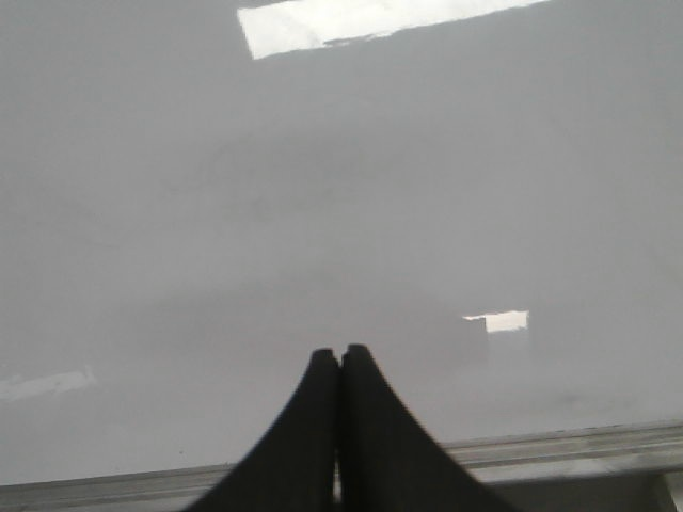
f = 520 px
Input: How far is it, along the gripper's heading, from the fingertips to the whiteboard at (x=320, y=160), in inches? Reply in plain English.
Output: In the pointing direction, the distance still to close between the jaws and the whiteboard at (x=320, y=160) is 5.5in.
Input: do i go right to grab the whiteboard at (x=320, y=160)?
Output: no
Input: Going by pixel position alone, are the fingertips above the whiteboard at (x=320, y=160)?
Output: No.
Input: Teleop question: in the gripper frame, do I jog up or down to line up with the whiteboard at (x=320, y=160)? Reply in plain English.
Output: In gripper coordinates, pointing straight at the whiteboard at (x=320, y=160) requires the gripper to move up.
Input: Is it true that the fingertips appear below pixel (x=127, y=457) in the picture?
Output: No.
